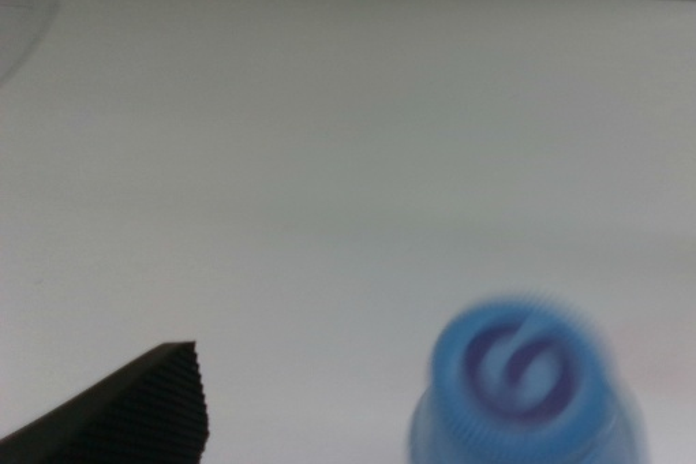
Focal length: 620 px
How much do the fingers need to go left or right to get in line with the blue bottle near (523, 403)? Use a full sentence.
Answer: The left/right displacement of the blue bottle near (523, 403) relative to the tool tip is 8mm right.
